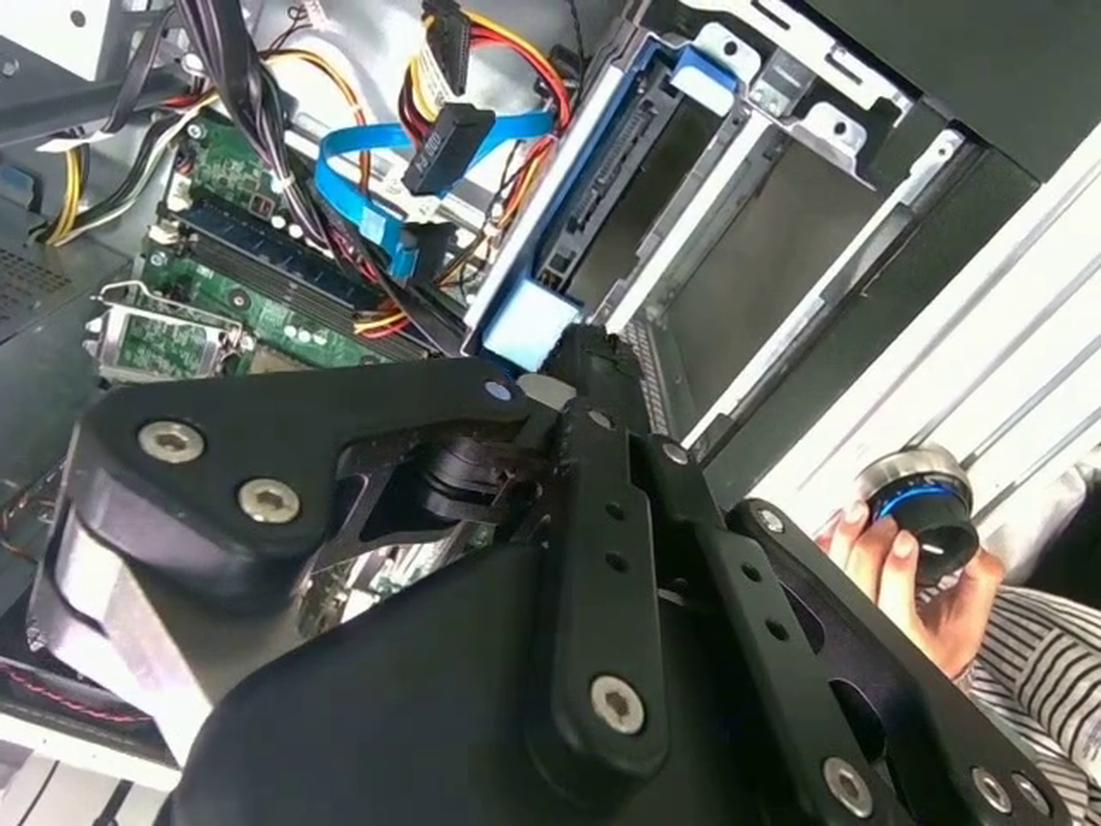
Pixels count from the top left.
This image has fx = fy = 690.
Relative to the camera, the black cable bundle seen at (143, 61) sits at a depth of 23 cm.
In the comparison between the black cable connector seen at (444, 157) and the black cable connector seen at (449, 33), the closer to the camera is the black cable connector seen at (444, 157).
